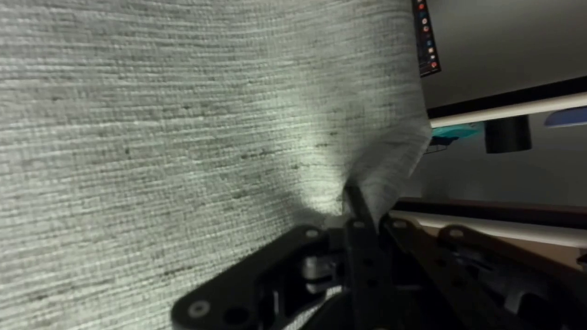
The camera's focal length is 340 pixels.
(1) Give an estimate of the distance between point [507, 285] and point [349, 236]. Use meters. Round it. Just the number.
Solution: 0.05
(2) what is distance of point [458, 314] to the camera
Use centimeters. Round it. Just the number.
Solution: 8
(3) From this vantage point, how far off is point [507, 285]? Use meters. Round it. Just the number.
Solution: 0.10
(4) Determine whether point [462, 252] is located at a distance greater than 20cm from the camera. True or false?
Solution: False.
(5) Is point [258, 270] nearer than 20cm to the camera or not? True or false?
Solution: True.
